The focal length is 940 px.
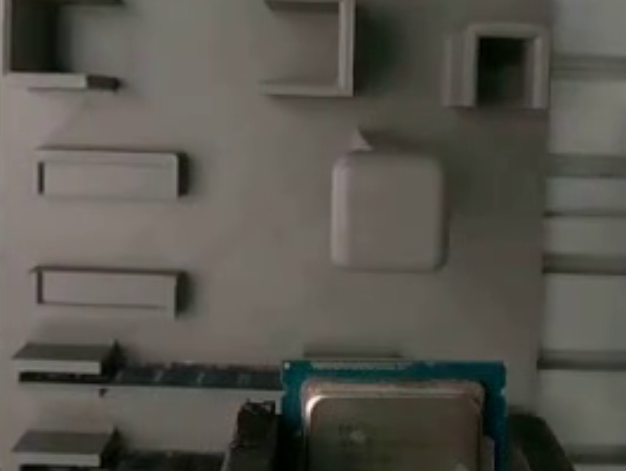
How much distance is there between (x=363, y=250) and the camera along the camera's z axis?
23.1cm

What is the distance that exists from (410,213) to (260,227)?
15.0 cm

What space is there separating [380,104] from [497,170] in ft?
0.18

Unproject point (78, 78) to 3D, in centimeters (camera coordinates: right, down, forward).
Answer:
(-8.2, -5.5, 32.8)

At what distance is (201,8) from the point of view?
1.182 ft

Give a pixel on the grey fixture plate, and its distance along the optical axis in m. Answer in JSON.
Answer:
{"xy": [220, 100], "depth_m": 0.365}

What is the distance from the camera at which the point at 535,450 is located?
5.60 inches

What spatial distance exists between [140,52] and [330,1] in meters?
0.09

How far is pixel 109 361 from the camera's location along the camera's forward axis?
1.213ft

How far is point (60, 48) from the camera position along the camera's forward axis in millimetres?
366

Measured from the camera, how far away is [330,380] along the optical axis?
0.16m

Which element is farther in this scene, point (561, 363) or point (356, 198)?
point (561, 363)

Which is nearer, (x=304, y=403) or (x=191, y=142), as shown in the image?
(x=304, y=403)

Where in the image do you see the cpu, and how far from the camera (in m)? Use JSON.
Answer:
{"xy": [394, 469], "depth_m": 0.157}

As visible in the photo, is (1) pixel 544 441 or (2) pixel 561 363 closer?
(1) pixel 544 441

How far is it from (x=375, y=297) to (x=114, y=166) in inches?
4.51

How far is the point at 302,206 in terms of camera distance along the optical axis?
1.217 feet

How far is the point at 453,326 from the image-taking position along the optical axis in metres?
0.38

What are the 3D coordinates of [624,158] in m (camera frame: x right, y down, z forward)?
(0.126, -0.031, 0.370)
